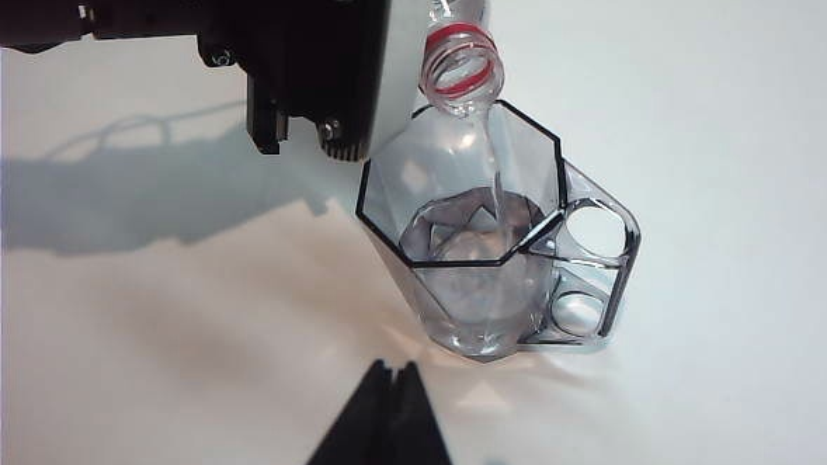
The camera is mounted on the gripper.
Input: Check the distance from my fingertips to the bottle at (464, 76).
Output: Around 140 mm.
